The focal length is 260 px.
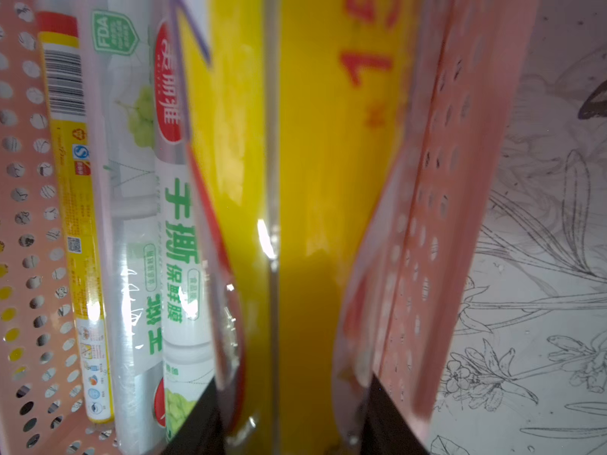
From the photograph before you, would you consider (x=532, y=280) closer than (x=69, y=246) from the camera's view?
Yes

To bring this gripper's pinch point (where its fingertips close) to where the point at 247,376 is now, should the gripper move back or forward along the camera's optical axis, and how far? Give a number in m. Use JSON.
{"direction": "back", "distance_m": 0.041}

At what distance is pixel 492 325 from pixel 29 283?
0.30m

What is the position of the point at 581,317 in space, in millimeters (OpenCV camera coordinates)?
(154, 47, 149)

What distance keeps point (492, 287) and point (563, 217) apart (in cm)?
4.8

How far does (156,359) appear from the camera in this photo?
179 mm

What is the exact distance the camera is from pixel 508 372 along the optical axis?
0.17m

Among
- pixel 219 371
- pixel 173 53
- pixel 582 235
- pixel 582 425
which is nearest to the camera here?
pixel 219 371

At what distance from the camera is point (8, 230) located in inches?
6.04

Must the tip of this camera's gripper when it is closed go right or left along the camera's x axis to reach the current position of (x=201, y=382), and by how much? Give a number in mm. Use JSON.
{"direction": "left", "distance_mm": 63}

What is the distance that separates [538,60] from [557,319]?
0.13 m

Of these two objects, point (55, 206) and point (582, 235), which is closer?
point (582, 235)

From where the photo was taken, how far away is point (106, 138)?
0.14 m

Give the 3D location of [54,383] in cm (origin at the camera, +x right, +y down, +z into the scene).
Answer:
(-19.7, 11.5, 19.4)

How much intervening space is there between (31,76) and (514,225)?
0.30m

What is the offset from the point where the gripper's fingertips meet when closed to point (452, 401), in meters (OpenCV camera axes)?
(0.103, 0.059, 0.081)

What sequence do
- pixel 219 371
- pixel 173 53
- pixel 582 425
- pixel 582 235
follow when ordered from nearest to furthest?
pixel 219 371 < pixel 173 53 < pixel 582 235 < pixel 582 425

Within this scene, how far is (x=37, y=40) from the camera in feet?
0.50

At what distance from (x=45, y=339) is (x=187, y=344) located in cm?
12.4

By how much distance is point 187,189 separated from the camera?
13.4 centimetres

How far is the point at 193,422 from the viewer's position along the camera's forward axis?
0.210 feet

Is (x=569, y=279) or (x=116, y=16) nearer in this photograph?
(x=116, y=16)

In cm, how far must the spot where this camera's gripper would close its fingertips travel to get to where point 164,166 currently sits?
11.3

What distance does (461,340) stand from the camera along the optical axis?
0.17m

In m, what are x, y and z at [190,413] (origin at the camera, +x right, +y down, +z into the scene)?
(-0.030, 0.046, 0.067)

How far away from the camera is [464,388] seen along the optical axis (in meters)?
0.17

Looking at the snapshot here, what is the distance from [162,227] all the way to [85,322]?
0.12 metres
